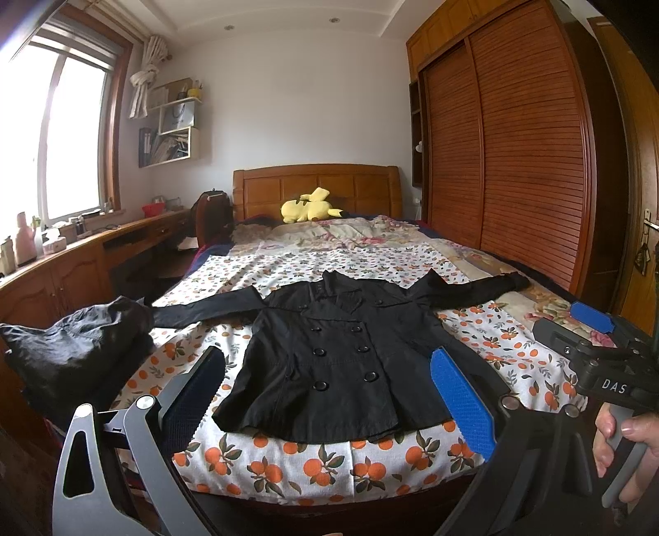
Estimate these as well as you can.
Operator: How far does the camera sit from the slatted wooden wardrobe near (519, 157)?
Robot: 83.3 centimeters
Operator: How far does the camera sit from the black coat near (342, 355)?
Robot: 51.2 centimeters
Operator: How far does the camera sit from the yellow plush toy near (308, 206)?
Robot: 197.9 centimeters
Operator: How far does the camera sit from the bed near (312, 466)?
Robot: 27.3 centimeters
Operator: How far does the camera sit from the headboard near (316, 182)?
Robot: 210.9 centimeters
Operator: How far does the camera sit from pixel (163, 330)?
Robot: 61.4 centimeters
